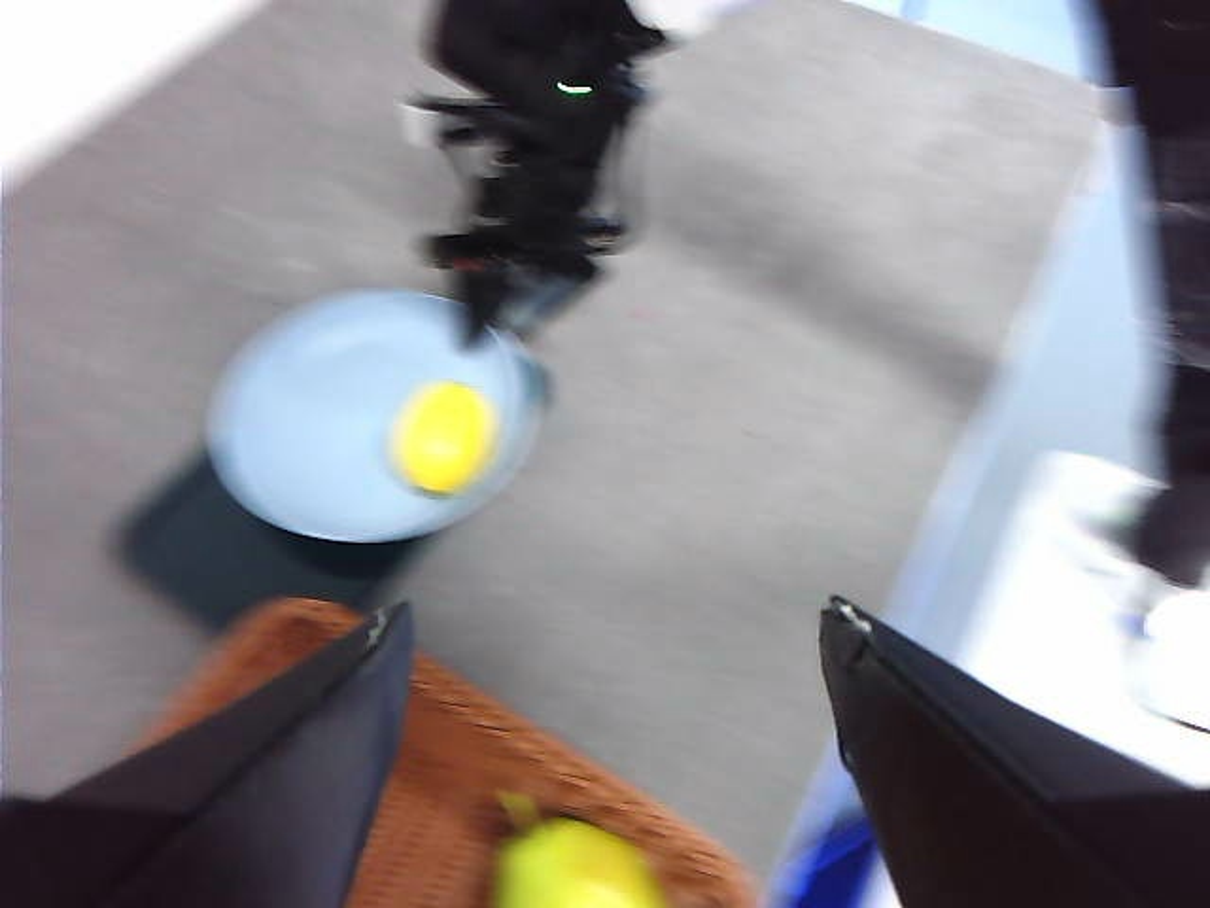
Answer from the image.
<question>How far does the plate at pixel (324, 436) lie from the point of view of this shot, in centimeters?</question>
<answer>Approx. 59.2 cm</answer>
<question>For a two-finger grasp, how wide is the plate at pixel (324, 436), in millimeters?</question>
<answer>Approx. 237 mm</answer>
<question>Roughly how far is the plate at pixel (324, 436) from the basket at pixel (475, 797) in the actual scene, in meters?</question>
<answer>Approx. 0.268 m</answer>
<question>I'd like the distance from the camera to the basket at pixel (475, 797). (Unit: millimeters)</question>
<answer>Approx. 460 mm</answer>
